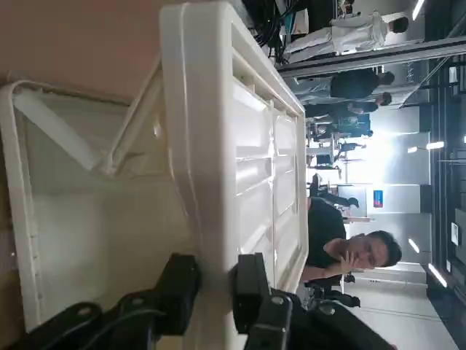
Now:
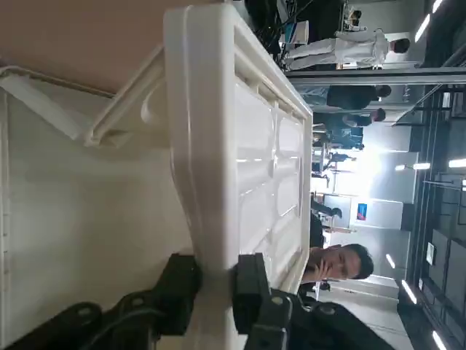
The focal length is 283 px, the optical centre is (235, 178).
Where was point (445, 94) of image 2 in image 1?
[450, 69]
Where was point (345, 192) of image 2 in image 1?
[359, 180]
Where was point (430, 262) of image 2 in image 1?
[456, 243]
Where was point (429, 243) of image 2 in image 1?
[453, 223]
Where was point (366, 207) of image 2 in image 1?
[382, 193]
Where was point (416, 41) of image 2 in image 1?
[414, 18]
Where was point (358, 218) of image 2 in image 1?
[375, 205]
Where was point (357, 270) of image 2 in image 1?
[385, 258]
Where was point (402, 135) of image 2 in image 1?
[410, 117]
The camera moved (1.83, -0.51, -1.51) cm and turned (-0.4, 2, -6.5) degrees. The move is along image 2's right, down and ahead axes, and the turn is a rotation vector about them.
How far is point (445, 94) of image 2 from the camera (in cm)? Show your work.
Match in image 1: (450, 69)
Lens distortion: small
Corrected for the turn = (450, 69) rotated by (0.4, -2, 6.5) degrees = (446, 94)
Shift in x = 446 - 445 = 1 px, too small to triangulate
Depth ≈ 573.3 cm
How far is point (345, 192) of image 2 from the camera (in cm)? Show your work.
Match in image 1: (359, 180)
Lens distortion: small
Corrected for the turn = (359, 180) rotated by (0.4, -2, 6.5) degrees = (347, 191)
Shift in x = 347 - 345 = 2 px, too small to triangulate
Depth ≈ 633.5 cm
